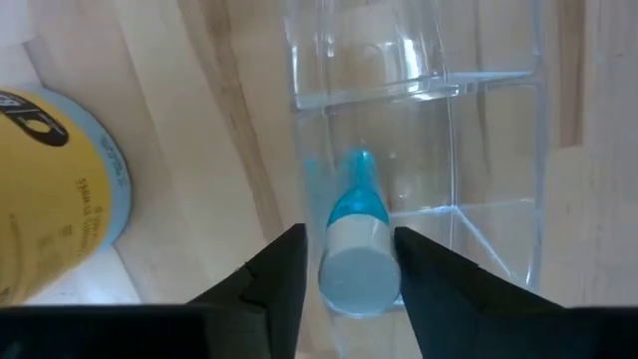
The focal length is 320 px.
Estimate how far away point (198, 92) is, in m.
0.169
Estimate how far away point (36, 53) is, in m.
0.171
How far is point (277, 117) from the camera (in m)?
0.169
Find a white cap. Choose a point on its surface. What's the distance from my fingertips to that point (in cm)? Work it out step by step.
Where the fingertips would meet: pixel (351, 239), depth: about 11.0 cm
White cap: pixel (356, 269), depth: about 8.1 cm
Forward = object depth - fingertip depth = 8.1 - 11.0 = -2.9 cm
Right of the fingertips: about -0.1 cm
Down from the fingertips: about 0.3 cm
Distance = sqrt(forward^2 + right^2 + down^2) = sqrt((-2.9)^2 + (-0.1)^2 + 0.3^2) = 2.9 cm
